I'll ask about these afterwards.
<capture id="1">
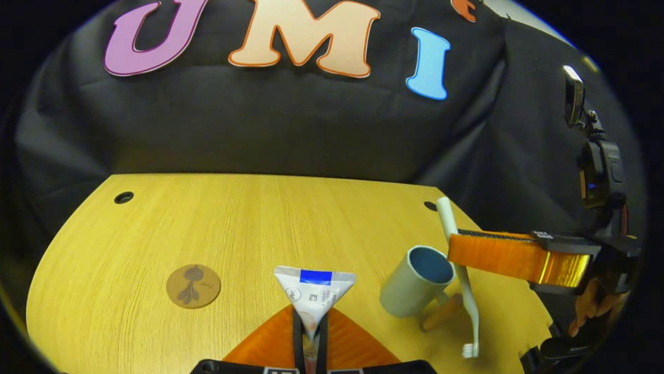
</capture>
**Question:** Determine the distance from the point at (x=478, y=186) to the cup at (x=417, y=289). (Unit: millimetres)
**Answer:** 777 millimetres

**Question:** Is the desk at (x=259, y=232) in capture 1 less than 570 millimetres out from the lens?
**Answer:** yes

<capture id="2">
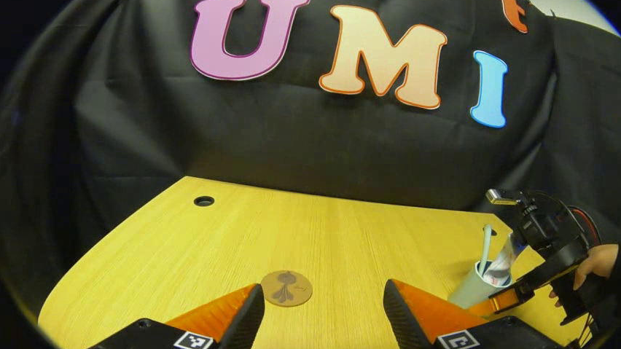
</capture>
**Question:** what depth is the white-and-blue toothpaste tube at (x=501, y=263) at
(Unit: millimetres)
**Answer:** 229 millimetres

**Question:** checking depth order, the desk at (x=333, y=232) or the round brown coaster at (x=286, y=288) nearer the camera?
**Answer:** the round brown coaster

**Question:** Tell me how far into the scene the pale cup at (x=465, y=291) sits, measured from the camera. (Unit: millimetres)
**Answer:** 263 millimetres

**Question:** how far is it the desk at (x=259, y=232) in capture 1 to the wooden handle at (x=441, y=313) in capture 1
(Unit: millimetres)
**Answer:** 339 millimetres

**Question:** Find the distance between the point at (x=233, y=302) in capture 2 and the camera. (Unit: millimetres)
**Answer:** 106 millimetres

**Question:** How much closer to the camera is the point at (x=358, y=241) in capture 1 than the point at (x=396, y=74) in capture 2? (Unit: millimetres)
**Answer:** 130 millimetres

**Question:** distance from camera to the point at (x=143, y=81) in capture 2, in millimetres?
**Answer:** 501 millimetres

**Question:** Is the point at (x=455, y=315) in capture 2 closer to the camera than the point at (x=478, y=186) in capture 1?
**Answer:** yes

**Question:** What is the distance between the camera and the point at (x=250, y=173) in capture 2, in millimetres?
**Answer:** 644 millimetres

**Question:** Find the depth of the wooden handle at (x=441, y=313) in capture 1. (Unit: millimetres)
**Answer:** 218 millimetres

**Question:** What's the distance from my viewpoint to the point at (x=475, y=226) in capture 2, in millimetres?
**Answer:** 597 millimetres

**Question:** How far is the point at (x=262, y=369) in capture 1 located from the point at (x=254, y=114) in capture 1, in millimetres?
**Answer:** 559 millimetres

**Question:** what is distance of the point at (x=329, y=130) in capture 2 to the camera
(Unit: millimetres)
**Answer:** 610 millimetres

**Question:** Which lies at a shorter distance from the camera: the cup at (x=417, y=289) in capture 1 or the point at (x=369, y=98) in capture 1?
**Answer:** the cup at (x=417, y=289) in capture 1

